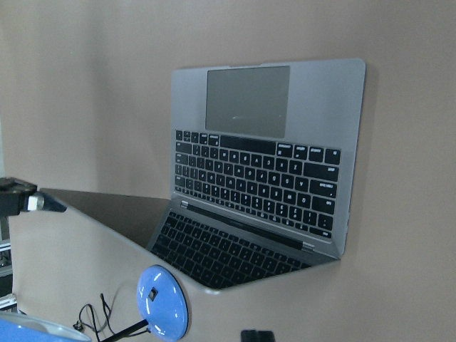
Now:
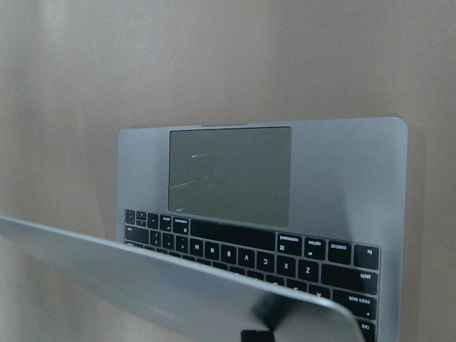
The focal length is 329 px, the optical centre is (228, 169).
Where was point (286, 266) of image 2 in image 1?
[281, 165]
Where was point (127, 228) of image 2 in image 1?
[177, 143]
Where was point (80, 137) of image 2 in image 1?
[142, 76]
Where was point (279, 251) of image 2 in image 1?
[278, 155]
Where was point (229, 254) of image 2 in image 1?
[245, 158]
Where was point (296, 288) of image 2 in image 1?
[287, 180]
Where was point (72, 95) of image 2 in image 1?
[136, 43]
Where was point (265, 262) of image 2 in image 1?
[268, 163]
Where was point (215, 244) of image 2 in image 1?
[236, 152]
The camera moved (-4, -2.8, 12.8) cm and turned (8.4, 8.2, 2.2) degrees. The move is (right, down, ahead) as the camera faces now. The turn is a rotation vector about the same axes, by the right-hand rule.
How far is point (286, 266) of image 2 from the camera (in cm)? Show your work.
Match in image 1: (281, 165)
Lens distortion: small
With the camera's turn undone = (281, 165) rotated by (-8.4, -8.2, -2.2) degrees = (234, 212)
Shift in y = 212 - 266 = -54 px
Pixels from centre = 212 - 169 = 43 px
Depth = (focal length × move down - pixels from centre × move ahead) / shift = (329 × (-2.8) - 43 × 12.8) / (-54) = (-921.2 - 550.4) / (-54) = -1471.6 / (-54) = 27.3 cm
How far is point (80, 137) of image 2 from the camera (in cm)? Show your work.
Match in image 1: (142, 76)
Lens distortion: small
With the camera's turn undone = (142, 76) rotated by (-8.4, -8.2, -2.2) degrees = (90, 127)
Shift in x = 90 - 80 = 10 px
Pixels from centre = 90 - 228 = -138 px
Depth = (focal length × move right - pixels from centre × move ahead) / shift = (329 × (-4) - (-138) × 12.8) / 10 = (-1316 - (-1766.4)) / 10 = 450.4 / 10 = 45.0 cm
